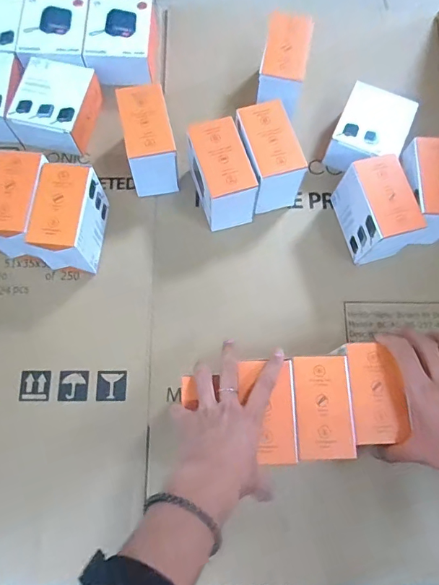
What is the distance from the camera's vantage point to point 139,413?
0.565 metres

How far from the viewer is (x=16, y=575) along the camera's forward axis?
21.15 inches

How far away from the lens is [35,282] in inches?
24.06

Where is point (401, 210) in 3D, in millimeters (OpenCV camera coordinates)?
(229, -104, 541)

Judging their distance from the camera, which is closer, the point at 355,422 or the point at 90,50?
the point at 355,422

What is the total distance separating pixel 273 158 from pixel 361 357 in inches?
10.72

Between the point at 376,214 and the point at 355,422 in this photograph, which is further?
the point at 376,214

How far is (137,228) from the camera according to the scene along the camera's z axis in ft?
2.081

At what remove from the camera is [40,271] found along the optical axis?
61.4 cm

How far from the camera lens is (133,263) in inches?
24.41

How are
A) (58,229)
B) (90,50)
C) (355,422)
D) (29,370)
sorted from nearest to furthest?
(355,422) < (58,229) < (29,370) < (90,50)

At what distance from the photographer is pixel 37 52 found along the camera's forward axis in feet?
2.123

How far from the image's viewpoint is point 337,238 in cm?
64.8

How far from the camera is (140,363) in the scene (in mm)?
583

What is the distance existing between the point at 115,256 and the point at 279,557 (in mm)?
454

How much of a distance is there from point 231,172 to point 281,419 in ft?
1.011

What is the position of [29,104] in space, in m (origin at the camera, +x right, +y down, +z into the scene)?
(-0.274, -0.272, 0.620)

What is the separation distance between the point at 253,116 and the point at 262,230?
156mm

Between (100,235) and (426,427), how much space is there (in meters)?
0.470

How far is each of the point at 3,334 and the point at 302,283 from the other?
42.1cm

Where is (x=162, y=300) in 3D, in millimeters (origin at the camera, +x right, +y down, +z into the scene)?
(-81, 12, 615)

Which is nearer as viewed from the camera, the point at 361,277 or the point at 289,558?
the point at 289,558

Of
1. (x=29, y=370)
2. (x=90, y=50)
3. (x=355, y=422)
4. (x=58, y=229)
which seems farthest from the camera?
(x=90, y=50)
